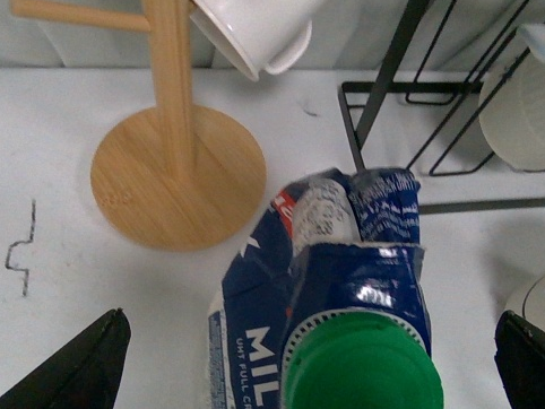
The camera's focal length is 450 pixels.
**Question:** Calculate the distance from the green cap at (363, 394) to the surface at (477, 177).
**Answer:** 32.7 cm

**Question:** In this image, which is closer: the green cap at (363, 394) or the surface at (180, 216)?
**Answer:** The green cap at (363, 394)

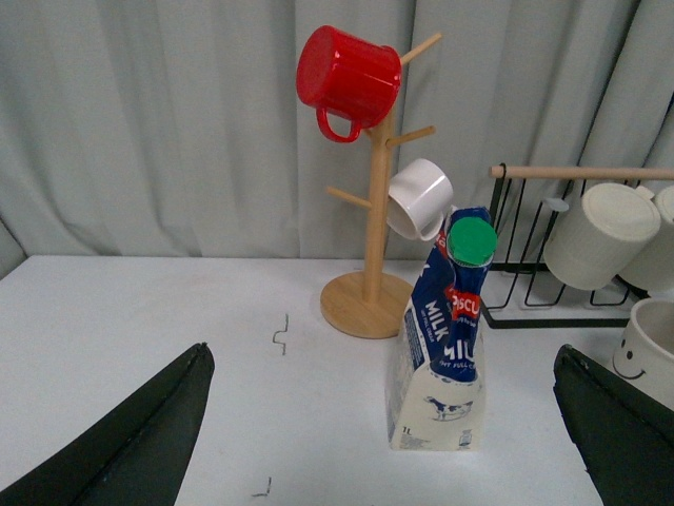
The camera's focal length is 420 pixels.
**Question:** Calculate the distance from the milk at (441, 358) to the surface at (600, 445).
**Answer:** 20.3 cm

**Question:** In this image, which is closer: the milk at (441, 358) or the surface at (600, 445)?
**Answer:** The surface at (600, 445)

